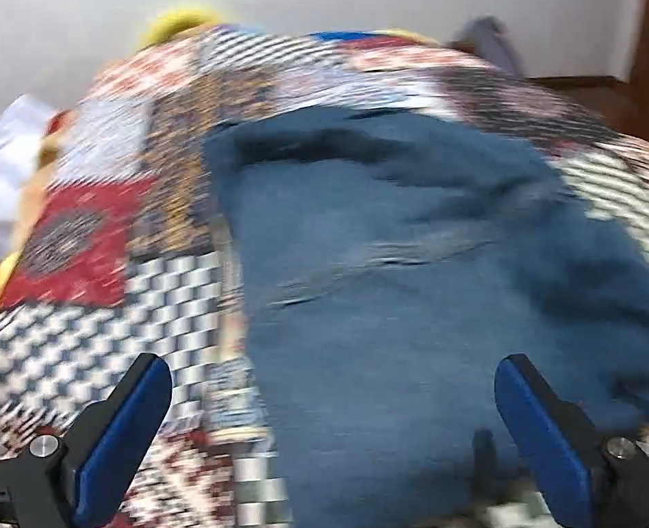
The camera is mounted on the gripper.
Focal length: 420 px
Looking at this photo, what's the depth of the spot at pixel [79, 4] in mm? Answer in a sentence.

It's roughly 1040 mm from the lens.

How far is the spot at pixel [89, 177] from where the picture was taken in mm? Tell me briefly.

Around 470 mm.

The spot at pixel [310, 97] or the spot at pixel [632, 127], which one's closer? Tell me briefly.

the spot at pixel [310, 97]

